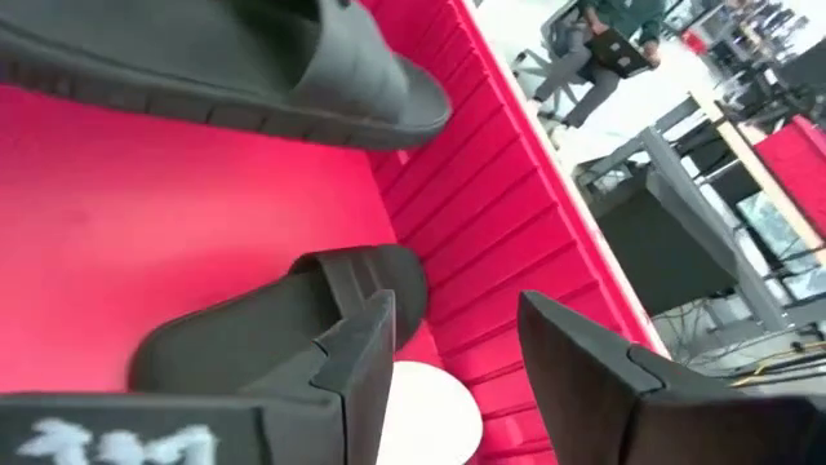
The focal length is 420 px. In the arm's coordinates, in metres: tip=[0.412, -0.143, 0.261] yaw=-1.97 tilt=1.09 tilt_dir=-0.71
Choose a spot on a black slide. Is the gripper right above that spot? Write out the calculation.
Black slide: pixel (216, 348)
Spot straight below the gripper: (238, 455)
Gap right in the image: about -0.036 m
Gap up in the image: about 0.061 m
Image right, in the arm's axes = (cos(yaw), sin(yaw)) = (cos(-1.97), sin(-1.97)) = (-0.389, -0.921)
Image up, in the arm's axes = (-sin(yaw), cos(yaw)) = (0.921, -0.389)
Move = gap right * image right + gap up * image up = -0.036 * (-0.389, -0.921) + 0.061 * (0.921, -0.389) = (0.070, 0.009) m
Goal = tip + move = (0.412, -0.143) + (0.070, 0.009) = (0.482, -0.134) m
Length of the move = sqrt(0.070^2 + 0.009^2) = 0.071 m
Lined up (within 0.02 m)? 0.071 >= 0.02, so no
